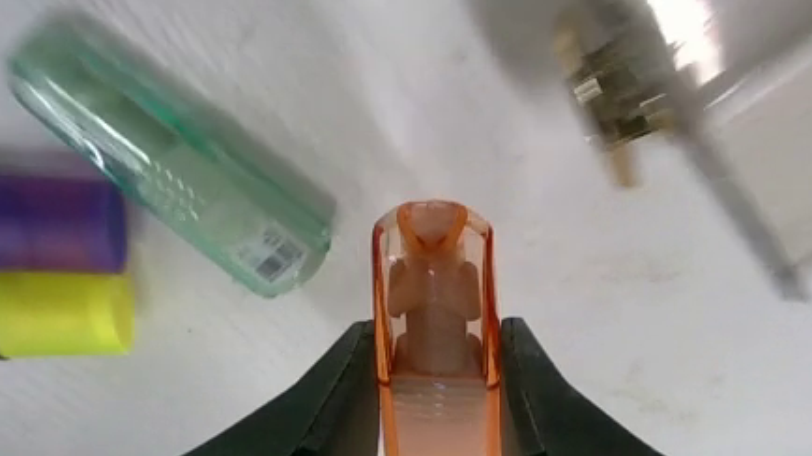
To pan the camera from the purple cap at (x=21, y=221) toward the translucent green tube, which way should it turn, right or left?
right
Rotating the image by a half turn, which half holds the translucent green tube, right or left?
right
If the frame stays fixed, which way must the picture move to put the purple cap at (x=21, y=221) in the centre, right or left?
right
